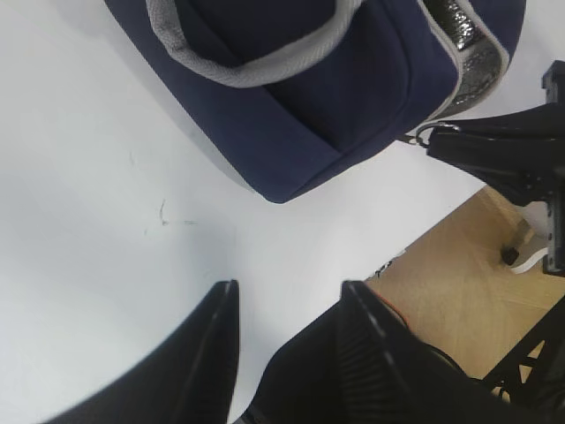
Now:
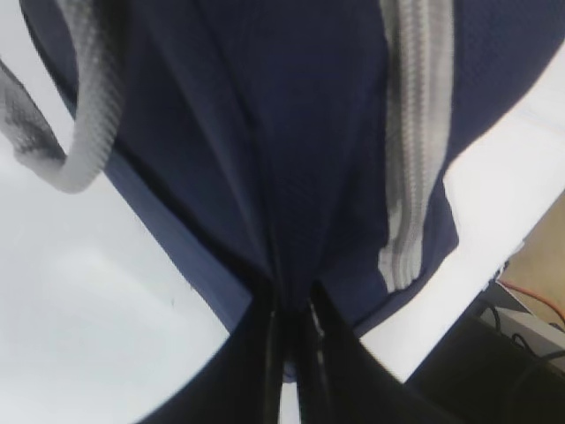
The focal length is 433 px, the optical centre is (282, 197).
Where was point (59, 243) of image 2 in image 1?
[67, 157]
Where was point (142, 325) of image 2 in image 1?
[122, 241]
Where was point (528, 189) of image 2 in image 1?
[423, 212]
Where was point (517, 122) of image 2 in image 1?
[429, 163]
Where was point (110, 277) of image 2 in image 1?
[104, 197]
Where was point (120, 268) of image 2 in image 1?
[114, 192]
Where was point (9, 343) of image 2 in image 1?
[2, 229]
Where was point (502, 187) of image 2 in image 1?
[408, 206]
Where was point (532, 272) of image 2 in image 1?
[395, 287]
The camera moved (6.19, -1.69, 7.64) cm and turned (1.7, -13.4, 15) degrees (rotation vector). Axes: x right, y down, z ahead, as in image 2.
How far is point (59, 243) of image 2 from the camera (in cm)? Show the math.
Match in image 1: (67, 157)
Lens distortion: small
Corrected for the turn = (67, 157) rotated by (-1.7, 13.4, -15) degrees = (180, 212)
Shift in x = 180 - 59 = 121 px
Pixels from centre = 180 - 282 = -102 px
Depth = (focal length * move right - pixels from centre * move ahead) / shift = (433 * 6.19 - (-102) * 7.64) / 121 = (2680.27 - (-779.28)) / 121 = 3459.55 / 121 = 28.6 cm
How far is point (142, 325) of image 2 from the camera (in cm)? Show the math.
Match in image 1: (122, 241)
Lens distortion: small
Corrected for the turn = (122, 241) rotated by (-1.7, 13.4, -15) degrees = (246, 277)
Shift in x = 246 - 142 = 104 px
Pixels from centre = 246 - 282 = -36 px
Depth = (focal length * move right - pixels from centre * move ahead) / shift = (433 * 6.19 - (-36) * 7.64) / 104 = (2680.27 - (-275.04)) / 104 = 2955.31 / 104 = 28.4 cm
